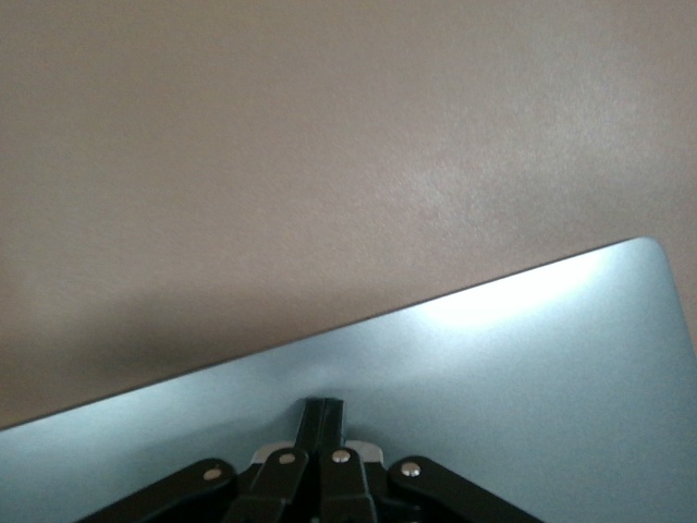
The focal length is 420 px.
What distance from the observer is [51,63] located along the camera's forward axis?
17.0 centimetres

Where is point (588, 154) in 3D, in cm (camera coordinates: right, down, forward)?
(10.1, -4.8, 17.9)

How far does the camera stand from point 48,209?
17.0 centimetres

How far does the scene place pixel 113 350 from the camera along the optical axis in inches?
6.71

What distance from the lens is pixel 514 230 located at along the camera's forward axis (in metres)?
0.18

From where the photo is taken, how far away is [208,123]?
173mm

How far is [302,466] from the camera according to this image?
0.375 feet

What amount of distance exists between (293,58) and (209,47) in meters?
0.04

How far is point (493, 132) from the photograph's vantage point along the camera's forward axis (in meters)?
0.18

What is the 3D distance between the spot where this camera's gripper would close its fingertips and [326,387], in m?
0.01

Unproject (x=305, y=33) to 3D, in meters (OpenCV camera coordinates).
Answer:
(-0.019, -0.097, 0.175)

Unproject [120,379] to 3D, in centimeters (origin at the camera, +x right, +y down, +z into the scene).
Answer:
(-9.4, 4.6, 17.0)

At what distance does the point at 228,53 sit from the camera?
0.569 feet

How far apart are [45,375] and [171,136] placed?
4.31 inches

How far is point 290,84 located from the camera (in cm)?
17.4

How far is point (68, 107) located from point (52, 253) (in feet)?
0.20

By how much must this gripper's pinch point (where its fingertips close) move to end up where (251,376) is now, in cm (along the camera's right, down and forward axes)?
(-3.0, -1.8, 0.4)

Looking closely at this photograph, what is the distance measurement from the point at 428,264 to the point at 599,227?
7.6cm

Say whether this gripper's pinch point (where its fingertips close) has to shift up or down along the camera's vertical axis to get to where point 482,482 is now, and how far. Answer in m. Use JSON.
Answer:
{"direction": "down", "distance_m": 0.026}

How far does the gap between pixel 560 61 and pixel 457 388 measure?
145mm

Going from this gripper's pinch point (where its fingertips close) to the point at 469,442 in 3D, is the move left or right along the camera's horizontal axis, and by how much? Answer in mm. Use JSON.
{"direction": "right", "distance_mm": 58}

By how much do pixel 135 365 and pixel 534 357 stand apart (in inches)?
6.43
